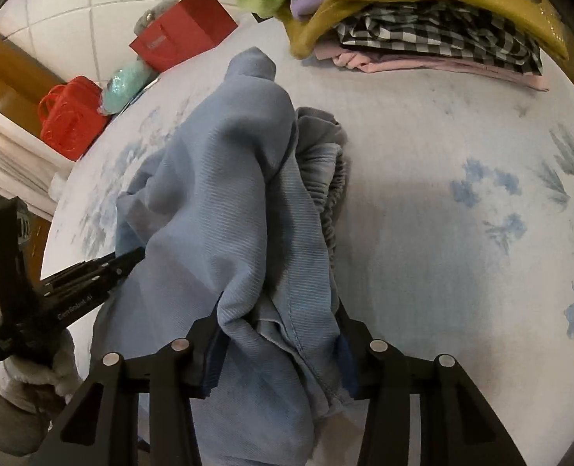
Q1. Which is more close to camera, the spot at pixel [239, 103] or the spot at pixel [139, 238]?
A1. spot at pixel [239, 103]

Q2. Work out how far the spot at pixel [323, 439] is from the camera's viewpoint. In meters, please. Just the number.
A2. 0.098

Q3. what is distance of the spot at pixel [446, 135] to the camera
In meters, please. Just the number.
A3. 0.131

